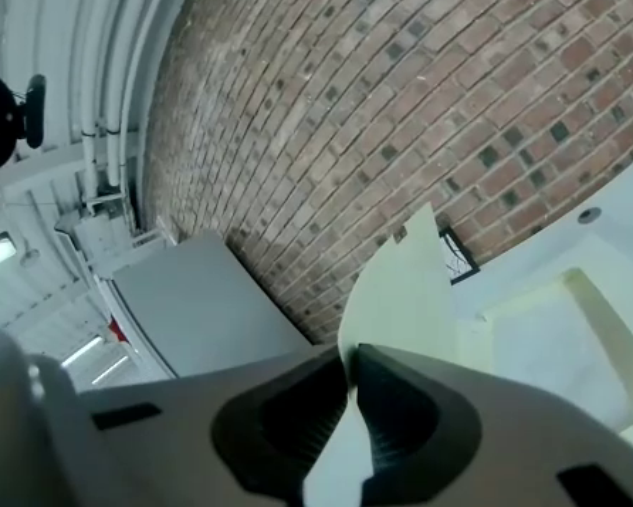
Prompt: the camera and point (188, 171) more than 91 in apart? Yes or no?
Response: no

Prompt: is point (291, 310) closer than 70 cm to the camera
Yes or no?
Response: no

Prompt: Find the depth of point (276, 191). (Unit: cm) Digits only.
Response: 79.1

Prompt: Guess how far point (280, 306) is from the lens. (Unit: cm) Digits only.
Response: 111.1

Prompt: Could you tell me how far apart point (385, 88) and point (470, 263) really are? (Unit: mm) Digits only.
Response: 516

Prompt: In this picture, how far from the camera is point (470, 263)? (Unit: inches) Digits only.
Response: 19.0

